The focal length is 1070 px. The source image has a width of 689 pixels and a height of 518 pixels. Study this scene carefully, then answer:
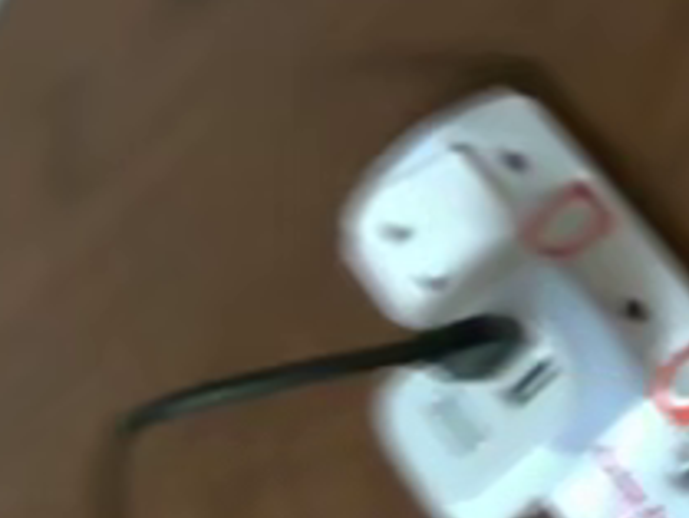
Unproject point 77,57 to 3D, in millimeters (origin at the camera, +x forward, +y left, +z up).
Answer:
(436, 104, 79)

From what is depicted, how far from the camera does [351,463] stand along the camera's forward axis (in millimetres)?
349

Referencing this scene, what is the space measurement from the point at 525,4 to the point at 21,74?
0.228 m

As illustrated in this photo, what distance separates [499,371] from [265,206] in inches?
5.69

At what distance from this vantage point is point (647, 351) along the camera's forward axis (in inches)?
10.50

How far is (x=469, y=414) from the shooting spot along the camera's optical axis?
0.259 meters

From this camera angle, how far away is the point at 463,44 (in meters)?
0.335

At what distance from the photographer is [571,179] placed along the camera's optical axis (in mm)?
287

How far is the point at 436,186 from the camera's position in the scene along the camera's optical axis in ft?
0.991

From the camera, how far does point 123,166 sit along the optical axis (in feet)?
1.369

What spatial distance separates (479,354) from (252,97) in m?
0.163

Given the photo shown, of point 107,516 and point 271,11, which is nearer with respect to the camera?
point 271,11

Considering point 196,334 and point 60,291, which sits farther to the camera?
point 60,291

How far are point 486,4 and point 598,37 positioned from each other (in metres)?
0.040

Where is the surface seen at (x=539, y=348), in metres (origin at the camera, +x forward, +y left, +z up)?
(0.249, -0.046, -0.021)

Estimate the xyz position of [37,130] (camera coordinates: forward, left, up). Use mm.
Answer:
(447, 123, 52)

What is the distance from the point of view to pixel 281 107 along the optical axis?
375 mm

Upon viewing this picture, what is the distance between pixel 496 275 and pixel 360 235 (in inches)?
1.81

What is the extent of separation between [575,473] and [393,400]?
0.169 ft

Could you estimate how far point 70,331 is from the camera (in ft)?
1.412
